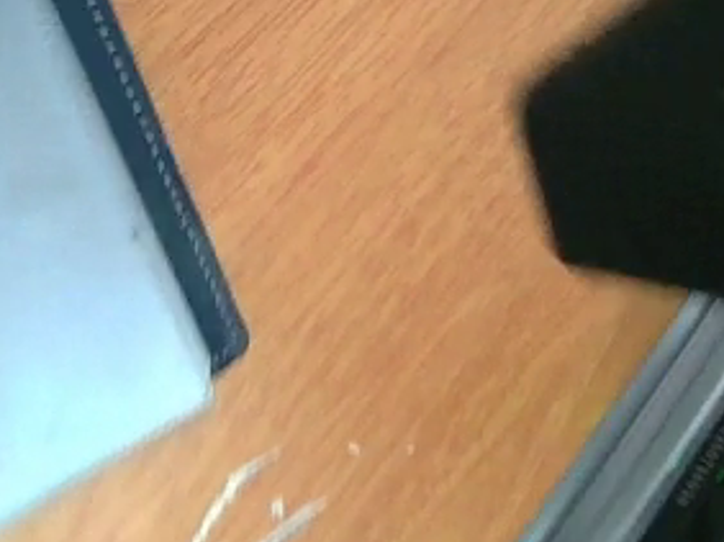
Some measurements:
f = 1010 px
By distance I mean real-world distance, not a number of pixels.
How far from the point at (39, 288) is the point at (139, 504)?
=> ~5.7 centimeters
In this picture, how far from the camera is the point at (139, 504)?
=> ~20.7 centimeters
How far from the camera would you say the point at (268, 98) is?
=> ~20.8 centimeters
I'd like to know which is nearer the camera: the point at (409, 263) or the point at (39, 288).
=> the point at (39, 288)
